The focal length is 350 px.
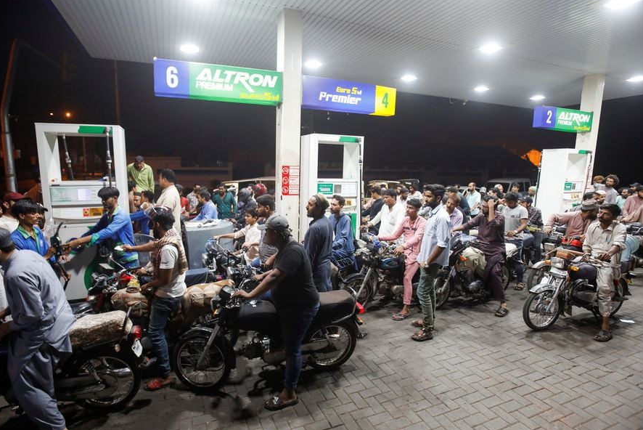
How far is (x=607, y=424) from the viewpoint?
10.7ft

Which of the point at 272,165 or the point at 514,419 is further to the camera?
the point at 272,165

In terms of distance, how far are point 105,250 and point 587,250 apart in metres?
7.10

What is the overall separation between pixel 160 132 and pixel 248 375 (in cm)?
2213

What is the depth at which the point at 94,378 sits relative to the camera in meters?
3.10

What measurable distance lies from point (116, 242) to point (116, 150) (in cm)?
175

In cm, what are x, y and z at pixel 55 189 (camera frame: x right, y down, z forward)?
(-432, -41, 561)

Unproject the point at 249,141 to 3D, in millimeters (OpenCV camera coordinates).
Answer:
(-5338, -5446, 25631)

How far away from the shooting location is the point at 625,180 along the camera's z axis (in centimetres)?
2280

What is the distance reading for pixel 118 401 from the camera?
328cm

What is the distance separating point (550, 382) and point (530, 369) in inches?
10.5

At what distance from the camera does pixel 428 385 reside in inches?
149

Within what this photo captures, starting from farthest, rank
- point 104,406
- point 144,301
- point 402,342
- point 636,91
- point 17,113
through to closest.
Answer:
point 17,113
point 636,91
point 402,342
point 144,301
point 104,406

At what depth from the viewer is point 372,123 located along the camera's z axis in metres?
27.4

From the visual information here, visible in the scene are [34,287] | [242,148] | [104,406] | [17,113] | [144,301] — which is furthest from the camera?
[242,148]

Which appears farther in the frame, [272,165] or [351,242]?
[272,165]

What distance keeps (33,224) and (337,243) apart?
391cm

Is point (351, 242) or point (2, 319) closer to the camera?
point (2, 319)

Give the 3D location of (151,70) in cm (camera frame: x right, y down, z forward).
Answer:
(-777, -661, 1585)

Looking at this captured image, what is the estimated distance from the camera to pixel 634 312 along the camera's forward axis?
5.84 m

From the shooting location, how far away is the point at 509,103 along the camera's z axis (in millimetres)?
16550

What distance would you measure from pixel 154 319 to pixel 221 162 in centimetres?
2395

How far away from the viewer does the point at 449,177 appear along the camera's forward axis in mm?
33163
